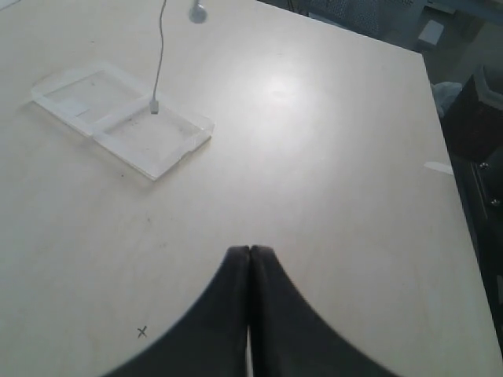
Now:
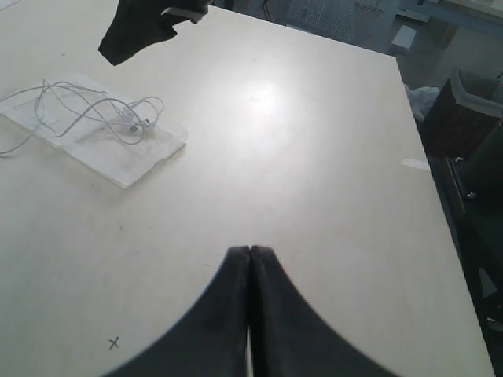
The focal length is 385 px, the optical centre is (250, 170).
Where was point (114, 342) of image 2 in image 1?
[142, 330]
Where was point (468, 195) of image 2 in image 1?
[492, 202]
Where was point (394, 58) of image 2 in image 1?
[420, 55]
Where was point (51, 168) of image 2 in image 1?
[82, 157]
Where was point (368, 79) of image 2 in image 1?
[393, 77]
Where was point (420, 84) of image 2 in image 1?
[442, 79]
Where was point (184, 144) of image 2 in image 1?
[209, 137]
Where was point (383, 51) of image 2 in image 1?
[409, 47]
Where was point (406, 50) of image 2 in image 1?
[433, 46]
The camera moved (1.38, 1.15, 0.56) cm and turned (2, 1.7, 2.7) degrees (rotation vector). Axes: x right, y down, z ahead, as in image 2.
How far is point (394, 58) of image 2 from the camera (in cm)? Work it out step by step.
Match in image 1: (420, 55)
Lens distortion: small
Without the rotation = (420, 55) rotated by (-2, -1.7, -2.7) degrees = (400, 63)
Shift in x = 400 − 394 = 6 px, too small to triangulate
Estimated depth ≈ 81.5 cm
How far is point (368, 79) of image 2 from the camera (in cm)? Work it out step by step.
Match in image 1: (393, 77)
Lens distortion: small
Without the rotation = (393, 77) rotated by (-2, -1.7, -2.7) degrees = (375, 86)
Shift in x = 375 − 368 = 7 px, too small to triangulate
Estimated depth ≈ 71.1 cm
